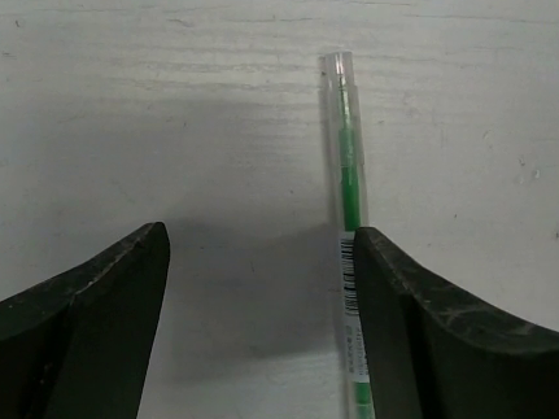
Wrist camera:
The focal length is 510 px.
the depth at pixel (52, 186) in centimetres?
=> Estimated at 14.7 centimeters.
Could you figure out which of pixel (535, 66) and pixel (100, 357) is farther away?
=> Pixel (535, 66), I'd say.
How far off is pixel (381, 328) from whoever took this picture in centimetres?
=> It's 10.7 centimeters away.
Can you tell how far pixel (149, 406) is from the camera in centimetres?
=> I'd estimate 16.1 centimeters.
